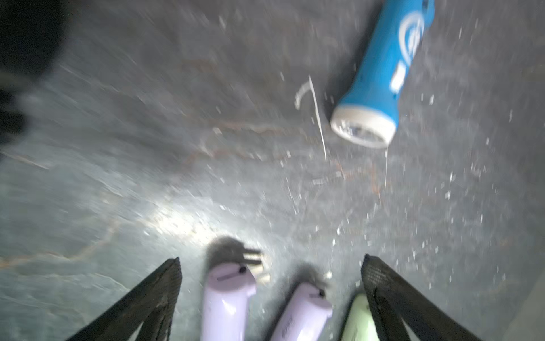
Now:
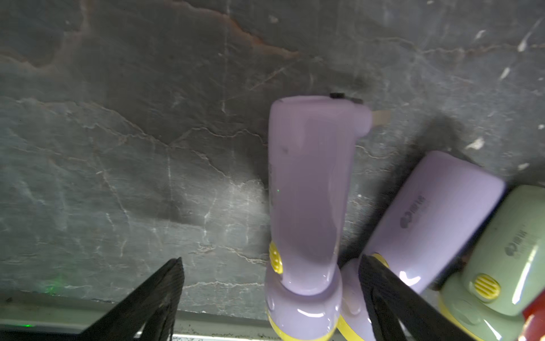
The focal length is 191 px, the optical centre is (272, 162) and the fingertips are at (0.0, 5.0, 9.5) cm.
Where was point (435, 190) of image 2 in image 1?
[296, 315]
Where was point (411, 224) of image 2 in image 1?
[286, 335]
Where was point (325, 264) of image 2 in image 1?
out of view
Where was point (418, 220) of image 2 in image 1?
[289, 333]
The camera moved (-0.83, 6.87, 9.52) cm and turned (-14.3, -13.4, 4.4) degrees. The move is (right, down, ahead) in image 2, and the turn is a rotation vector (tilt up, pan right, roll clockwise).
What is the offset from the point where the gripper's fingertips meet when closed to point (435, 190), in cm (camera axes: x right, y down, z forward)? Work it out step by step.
In image 1: (296, 315)
Lens distortion: small
With the camera's turn undone = (296, 315) rotated by (14.3, 13.4, -4.4) degrees = (346, 251)
Disparity in x = 346 - 435 = -89 px
Pixels from centre = 346 - 272 = 74 px
Depth = (focal length · move right - pixels from centre · move ahead) / disparity = (191 · (-0.83) - 74 · 9.52) / (-89) = (-158.53 - 704.48) / (-89) = -863.01 / (-89) = 9.7 cm
Right of the camera = (x - centre x) · depth / focal length = (435 - 272) · 9.7 / 191 = 8.3 cm
Down from the camera = (y - centre y) · depth / focal length = (190 - 162) · 9.7 / 191 = 1.4 cm
From the fingertips = (right, down, depth) - fingertips = (8.3, 1.4, 9.7) - (0.0, 5.0, 9.5) = (8.3, -3.6, 0.2) cm
Would closing now pinch that exact spot? no
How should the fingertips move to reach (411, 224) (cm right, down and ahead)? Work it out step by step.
In image 1: (286, 335)
Lens distortion: small
With the camera's turn undone = (286, 335) rotated by (14.3, 13.4, -4.4) degrees = (337, 266)
Disparity in x = 337 - 411 = -74 px
Pixels from centre = 337 - 272 = 65 px
Depth = (focal length · move right - pixels from centre · move ahead) / disparity = (191 · (-0.83) - 65 · 9.52) / (-74) = (-158.53 - 618.8) / (-74) = -777.33 / (-74) = 10.5 cm
Right of the camera ≈ 7.7 cm
Down from the camera ≈ 3.2 cm
From the fingertips = (right, down, depth) - fingertips = (7.7, 3.2, 10.5) - (0.0, 5.0, 9.5) = (7.7, -1.8, 1.0) cm
Would closing now pinch that exact spot? no
